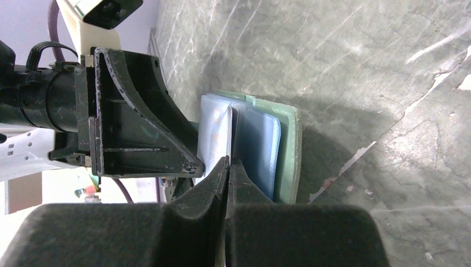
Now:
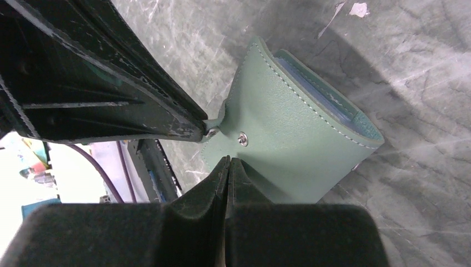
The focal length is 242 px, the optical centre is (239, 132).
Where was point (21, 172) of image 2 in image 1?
[76, 192]
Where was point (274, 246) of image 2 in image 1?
on the gripper
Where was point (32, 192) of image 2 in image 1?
hidden
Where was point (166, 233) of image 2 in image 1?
on the gripper
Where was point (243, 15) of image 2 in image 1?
[301, 76]
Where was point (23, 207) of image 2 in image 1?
hidden
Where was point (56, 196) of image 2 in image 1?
hidden
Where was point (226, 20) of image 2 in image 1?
[281, 79]
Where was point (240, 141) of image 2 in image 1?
hidden
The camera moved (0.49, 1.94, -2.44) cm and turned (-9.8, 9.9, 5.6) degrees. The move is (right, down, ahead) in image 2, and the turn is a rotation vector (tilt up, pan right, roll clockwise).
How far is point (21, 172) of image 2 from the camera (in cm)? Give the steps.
Match in image 1: (76, 192)
Lens distortion: small
Without the rotation = (76, 192) rotated by (9.8, -9.9, -5.6) degrees = (20, 174)
Parallax in y = 174 - 172 = 2 px, too small to triangulate
Depth by eye ≈ 232.6 cm
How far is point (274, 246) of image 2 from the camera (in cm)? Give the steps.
Match in image 1: it moves with the camera, so can't triangulate
Depth by eye ≈ 3.0 cm
